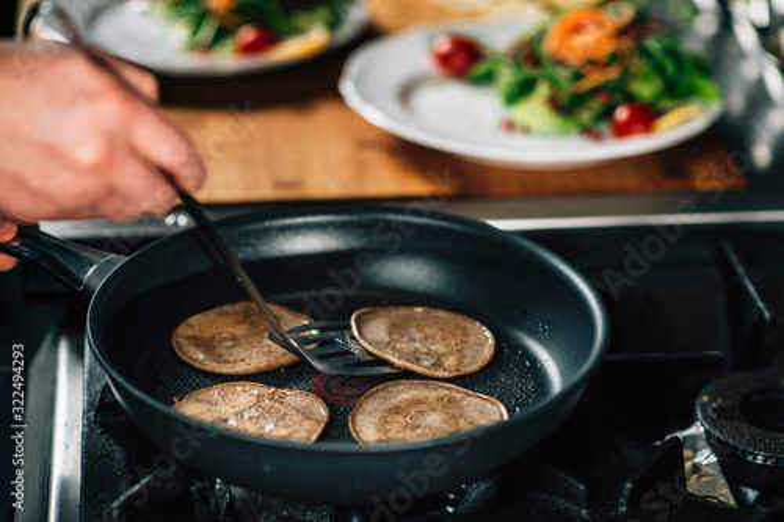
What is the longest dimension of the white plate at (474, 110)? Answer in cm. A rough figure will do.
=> 27 cm.
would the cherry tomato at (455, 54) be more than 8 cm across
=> No.
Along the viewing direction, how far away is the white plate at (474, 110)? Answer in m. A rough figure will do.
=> It's roughly 1.04 m from the lens.
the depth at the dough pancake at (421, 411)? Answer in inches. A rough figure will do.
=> 26 in or so.
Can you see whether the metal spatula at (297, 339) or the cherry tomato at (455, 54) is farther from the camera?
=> The cherry tomato is the more distant one.
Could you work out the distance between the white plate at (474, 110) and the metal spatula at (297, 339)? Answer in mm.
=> Looks like 395 mm.
